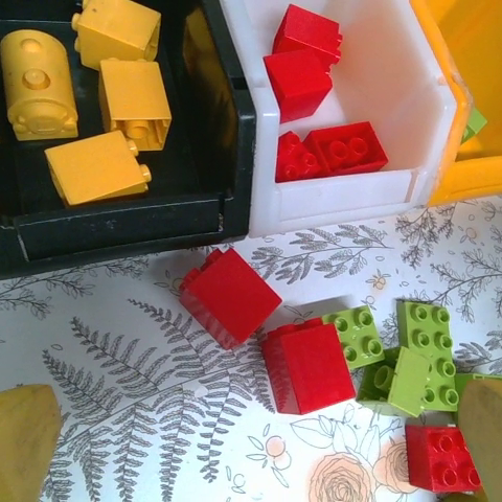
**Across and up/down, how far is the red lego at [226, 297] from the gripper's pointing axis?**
left by 0.6 inches / down by 1.4 inches

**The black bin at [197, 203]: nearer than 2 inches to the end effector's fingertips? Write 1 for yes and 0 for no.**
0

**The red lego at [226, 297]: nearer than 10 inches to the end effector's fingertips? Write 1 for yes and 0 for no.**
1

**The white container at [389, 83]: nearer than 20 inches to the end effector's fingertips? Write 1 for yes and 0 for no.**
1

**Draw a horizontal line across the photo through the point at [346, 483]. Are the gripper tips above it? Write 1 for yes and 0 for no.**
1

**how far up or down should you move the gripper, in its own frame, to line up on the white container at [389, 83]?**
up by 2.2 inches

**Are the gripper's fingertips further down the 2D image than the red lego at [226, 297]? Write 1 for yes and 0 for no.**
1

